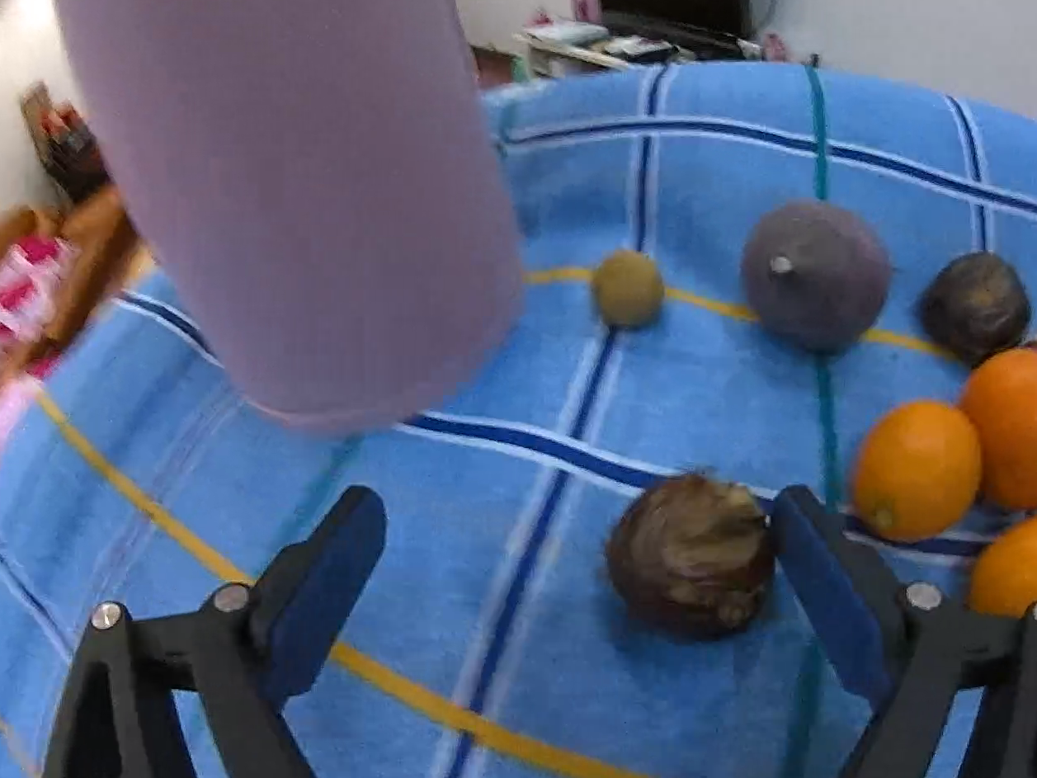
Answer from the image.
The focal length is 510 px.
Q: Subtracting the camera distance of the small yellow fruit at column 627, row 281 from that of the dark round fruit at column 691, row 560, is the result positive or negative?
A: negative
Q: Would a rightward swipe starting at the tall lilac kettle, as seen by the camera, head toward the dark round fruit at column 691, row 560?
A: yes
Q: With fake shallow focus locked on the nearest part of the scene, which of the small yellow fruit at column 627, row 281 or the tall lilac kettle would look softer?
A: the small yellow fruit
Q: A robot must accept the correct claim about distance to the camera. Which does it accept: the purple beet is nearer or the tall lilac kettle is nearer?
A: the tall lilac kettle is nearer
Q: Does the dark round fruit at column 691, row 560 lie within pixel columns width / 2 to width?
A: yes
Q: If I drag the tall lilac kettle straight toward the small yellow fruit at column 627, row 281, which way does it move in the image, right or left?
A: right
